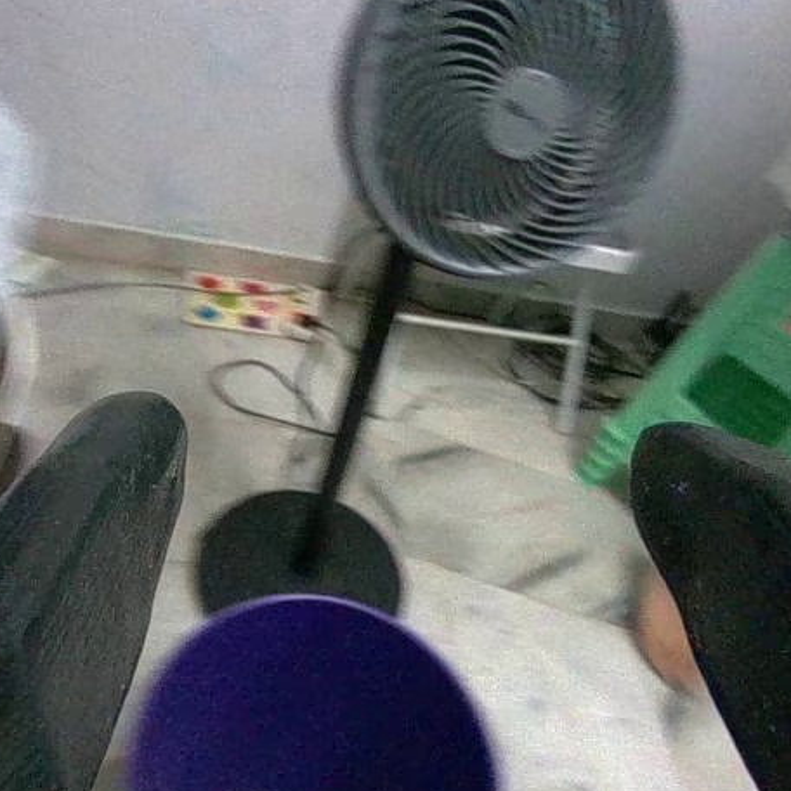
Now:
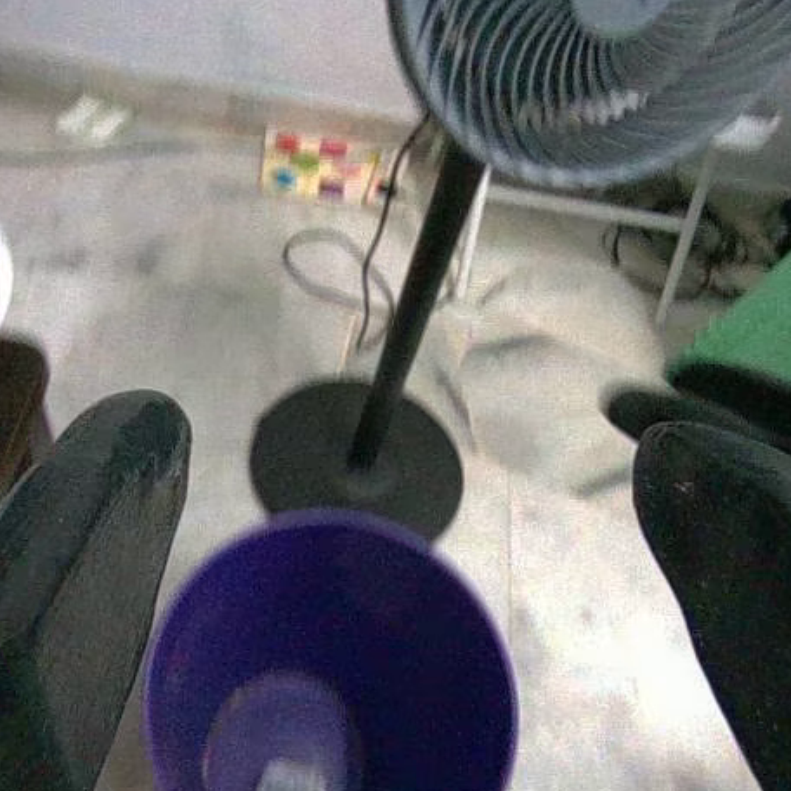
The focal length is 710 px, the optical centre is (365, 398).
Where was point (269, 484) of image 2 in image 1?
[217, 595]
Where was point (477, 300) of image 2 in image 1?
[399, 417]
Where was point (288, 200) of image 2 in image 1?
[214, 333]
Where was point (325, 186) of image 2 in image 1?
[247, 320]
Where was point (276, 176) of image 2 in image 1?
[200, 311]
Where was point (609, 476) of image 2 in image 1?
[540, 569]
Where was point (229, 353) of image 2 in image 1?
hidden
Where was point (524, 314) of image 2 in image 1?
[442, 428]
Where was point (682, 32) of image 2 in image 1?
[568, 156]
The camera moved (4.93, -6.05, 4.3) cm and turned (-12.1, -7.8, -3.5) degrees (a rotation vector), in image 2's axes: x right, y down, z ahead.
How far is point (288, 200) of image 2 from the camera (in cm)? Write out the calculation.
Same point in image 1: (214, 333)
Lens distortion: small
With the camera's turn undone = (214, 333) rotated by (12.1, 7.8, 3.5) degrees = (318, 173)
Shift in x = 318 − 288 = 30 px
Pixels from centre = 318 − 365 = -47 px
Depth = (focal length × move right − pixels from centre × move ahead) ÷ shift = (710 × 4.93 − (-47) × 4.3) ÷ 30 = (3500.3 − (-202.1)) ÷ 30 = 3702.4 ÷ 30 = 123.4 cm
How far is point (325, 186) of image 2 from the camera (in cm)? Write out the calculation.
Same point in image 1: (247, 320)
Lens distortion: small
With the camera's turn undone = (247, 320) rotated by (12.1, 7.8, 3.5) degrees = (352, 160)
Shift in x = 352 − 325 = 27 px
Pixels from centre = 352 − 365 = -13 px
Depth = (focal length × move right − pixels from centre × move ahead) ÷ shift = (710 × 4.93 − (-13) × 4.3) ÷ 27 = (3500.3 − (-55.9)) ÷ 27 = 3556.2 ÷ 27 = 131.7 cm
